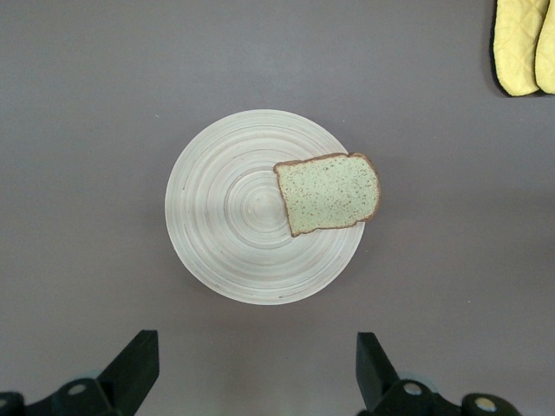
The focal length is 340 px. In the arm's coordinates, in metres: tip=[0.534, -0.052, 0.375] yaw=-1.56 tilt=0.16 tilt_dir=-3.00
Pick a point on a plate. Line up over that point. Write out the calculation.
Plate: at (222, 213)
Going straight down, the gripper lands at: (268, 192)
Offset right in the image ≈ -0.072 m
Offset up in the image ≈ -0.031 m
Image right, in the arm's axes = (cos(yaw), sin(yaw)) = (cos(-1.56), sin(-1.56)) = (0.011, -1.000)
Image up, in the arm's axes = (-sin(yaw), cos(yaw)) = (1.000, 0.011)
Move = offset right × image right + offset up × image up = -0.072 × (0.011, -1.000) + (-0.031) × (1.000, 0.011) = (-0.032, 0.072) m
Goal = tip + move = (0.534, -0.052) + (-0.032, 0.072) = (0.502, 0.020) m
Distance to move = √((-0.032)² + 0.072²) = 0.079 m
Lined up before the move (within 0.02 m)? 0.079 ≥ 0.02, so no
